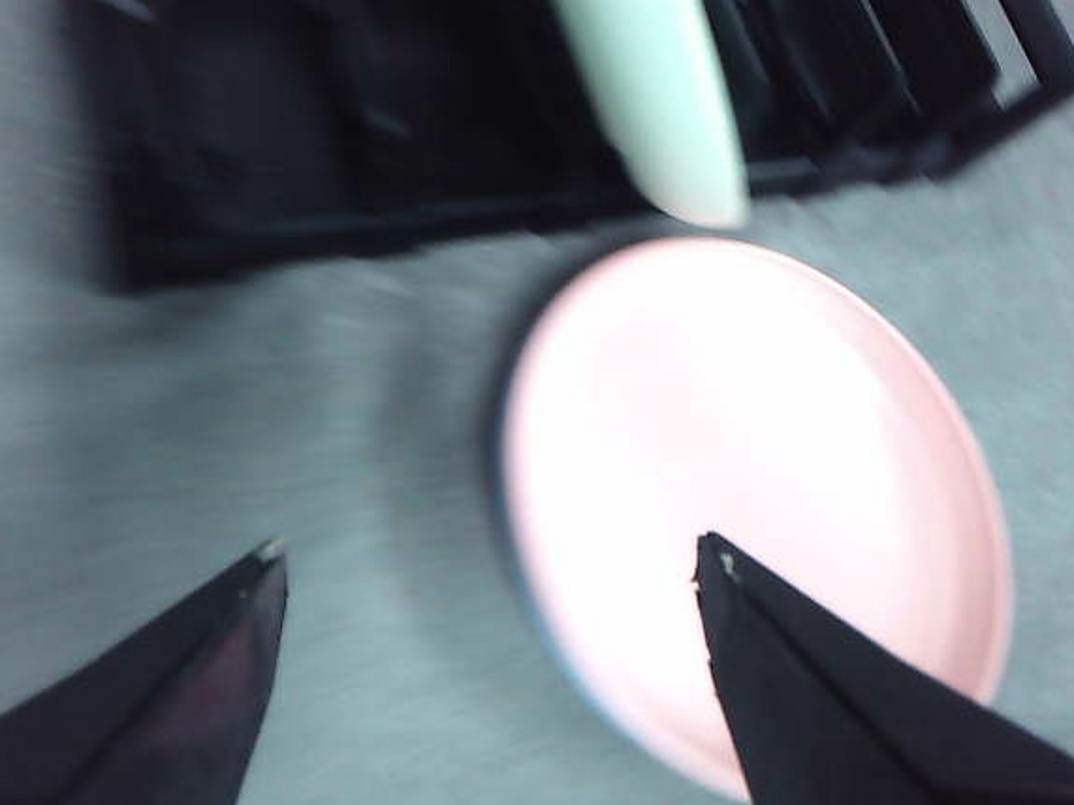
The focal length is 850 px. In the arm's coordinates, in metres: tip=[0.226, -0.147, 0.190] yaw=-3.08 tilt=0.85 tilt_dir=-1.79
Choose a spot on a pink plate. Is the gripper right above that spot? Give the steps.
Pink plate: at (702, 384)
Where the gripper would land: (339, 675)
Offset right in the image: about 0.136 m
Offset up in the image: about 0.113 m
Image right, in the arm's axes = (cos(yaw), sin(yaw)) = (cos(-3.08), sin(-3.08)) = (-0.998, -0.062)
Image up, in the arm's axes = (-sin(yaw), cos(yaw)) = (0.062, -0.998)
Move = offset right * image right + offset up * image up = 0.136 * (-0.998, -0.062) + 0.113 * (0.062, -0.998) = (-0.129, -0.121) m
Goal = tip + move = (0.226, -0.147) + (-0.129, -0.121) = (0.097, -0.268) m
Distance to move = sqrt((-0.129)^2 + (-0.121)^2) = 0.177 m
Lined up (within 0.02 m)? 0.177 >= 0.02, so no
